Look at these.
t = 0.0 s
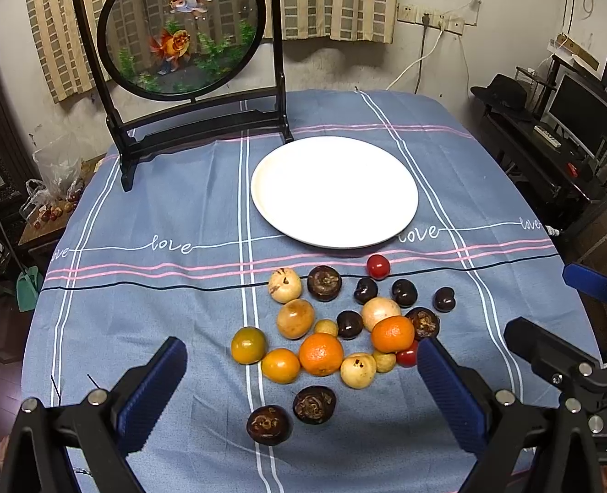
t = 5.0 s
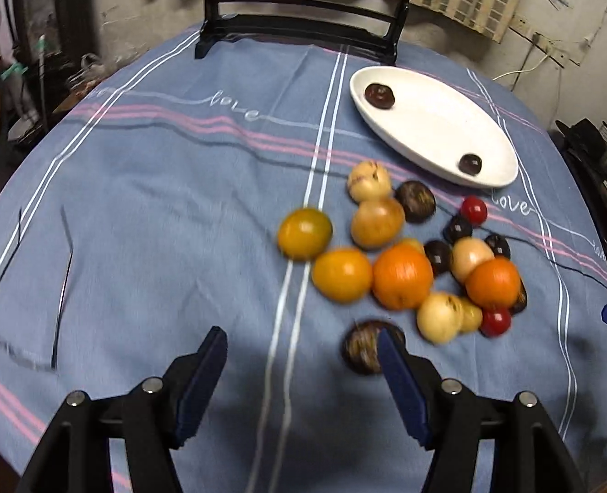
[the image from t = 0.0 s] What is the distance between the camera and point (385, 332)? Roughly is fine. ~10 in
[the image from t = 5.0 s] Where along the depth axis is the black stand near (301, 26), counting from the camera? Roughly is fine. ~16 in
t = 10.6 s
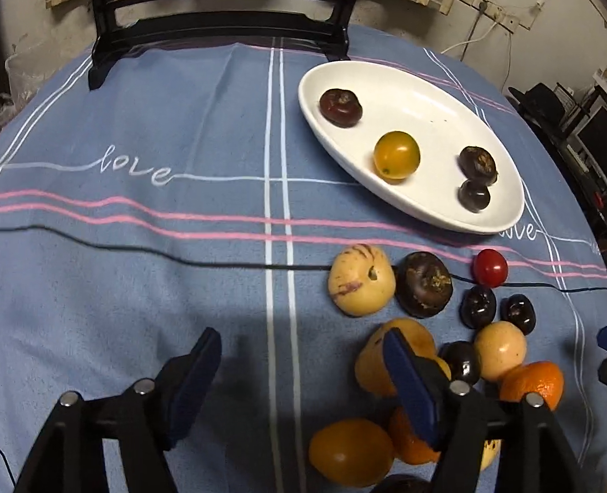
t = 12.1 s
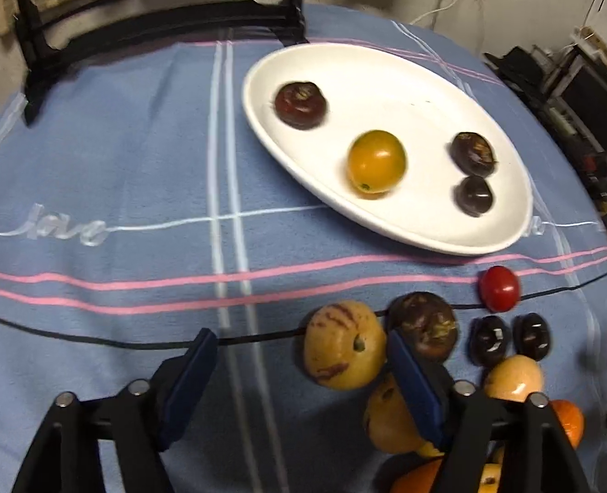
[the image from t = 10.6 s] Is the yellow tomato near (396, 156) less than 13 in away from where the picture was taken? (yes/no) yes
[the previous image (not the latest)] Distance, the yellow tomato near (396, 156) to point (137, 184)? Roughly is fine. ~8 in
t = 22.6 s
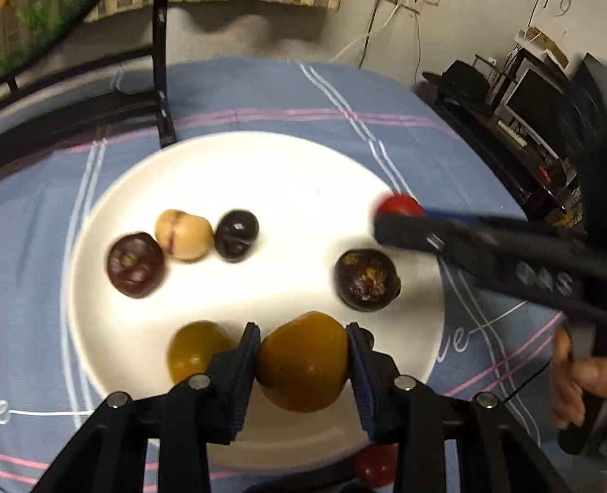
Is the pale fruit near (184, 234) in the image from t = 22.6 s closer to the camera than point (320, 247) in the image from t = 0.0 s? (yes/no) yes
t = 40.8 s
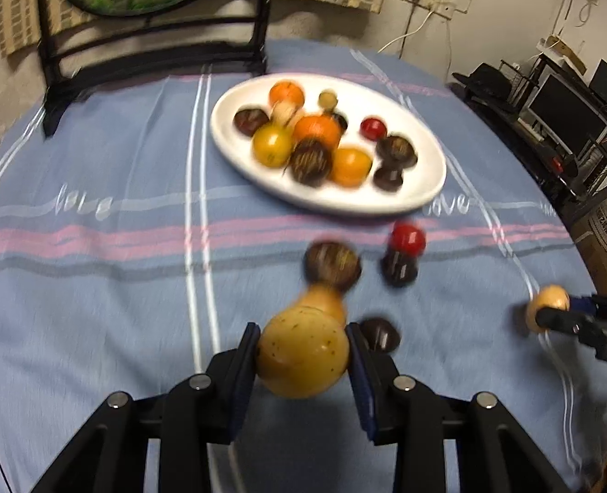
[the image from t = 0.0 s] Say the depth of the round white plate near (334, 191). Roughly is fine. ~18 in
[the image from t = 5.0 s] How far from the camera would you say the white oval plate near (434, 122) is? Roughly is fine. ~14 in
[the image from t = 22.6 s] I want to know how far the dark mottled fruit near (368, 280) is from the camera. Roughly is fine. ~7 in
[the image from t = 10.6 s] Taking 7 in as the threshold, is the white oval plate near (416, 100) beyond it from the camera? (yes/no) yes
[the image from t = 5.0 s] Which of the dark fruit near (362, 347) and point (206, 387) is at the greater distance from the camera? the dark fruit near (362, 347)
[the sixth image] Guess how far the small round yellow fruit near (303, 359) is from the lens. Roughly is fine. ~4 in
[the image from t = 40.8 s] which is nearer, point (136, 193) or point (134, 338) point (134, 338)
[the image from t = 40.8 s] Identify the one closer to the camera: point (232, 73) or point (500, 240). point (500, 240)
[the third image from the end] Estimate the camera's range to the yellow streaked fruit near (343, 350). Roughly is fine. ~4 in
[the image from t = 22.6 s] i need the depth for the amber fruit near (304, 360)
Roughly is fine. ~4 in
